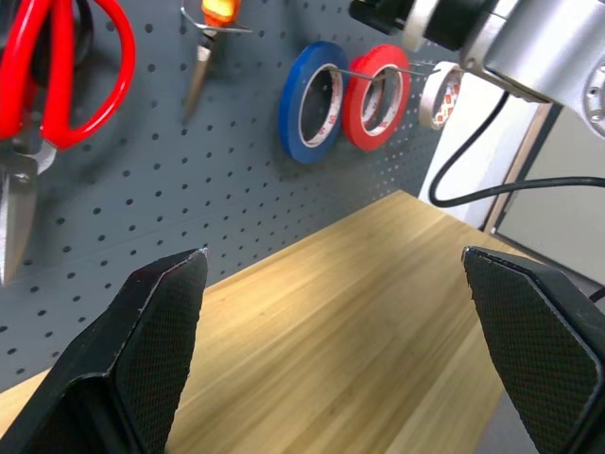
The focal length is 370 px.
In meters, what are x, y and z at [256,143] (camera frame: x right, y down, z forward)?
(-0.040, -0.080, 0.356)

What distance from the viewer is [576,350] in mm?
62

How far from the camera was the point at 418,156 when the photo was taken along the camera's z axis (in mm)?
688

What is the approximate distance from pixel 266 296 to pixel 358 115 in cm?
22.8

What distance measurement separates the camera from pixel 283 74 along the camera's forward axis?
1.099ft

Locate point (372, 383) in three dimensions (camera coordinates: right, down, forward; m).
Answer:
(0.072, 0.152, 0.360)

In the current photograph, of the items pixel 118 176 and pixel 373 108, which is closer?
pixel 118 176

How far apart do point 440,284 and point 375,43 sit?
12.31 inches

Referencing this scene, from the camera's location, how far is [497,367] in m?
0.087

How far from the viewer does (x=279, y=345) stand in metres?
0.375

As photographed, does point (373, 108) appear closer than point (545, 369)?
No

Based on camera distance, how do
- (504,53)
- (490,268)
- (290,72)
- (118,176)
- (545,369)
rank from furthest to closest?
(290,72) → (118,176) → (504,53) → (490,268) → (545,369)

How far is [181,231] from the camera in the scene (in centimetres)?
34.7

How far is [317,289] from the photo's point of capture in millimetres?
446

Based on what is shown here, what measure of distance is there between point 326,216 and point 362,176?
8.6 cm

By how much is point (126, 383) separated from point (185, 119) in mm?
258

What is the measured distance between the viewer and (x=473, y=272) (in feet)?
0.332

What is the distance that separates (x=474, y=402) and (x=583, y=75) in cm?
31.0

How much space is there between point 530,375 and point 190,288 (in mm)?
76

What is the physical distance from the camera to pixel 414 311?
0.449m

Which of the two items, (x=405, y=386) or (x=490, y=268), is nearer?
(x=490, y=268)

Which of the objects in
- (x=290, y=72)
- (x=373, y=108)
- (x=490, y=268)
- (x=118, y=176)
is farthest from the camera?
(x=373, y=108)

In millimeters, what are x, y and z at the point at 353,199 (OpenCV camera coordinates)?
(84, -44, 584)
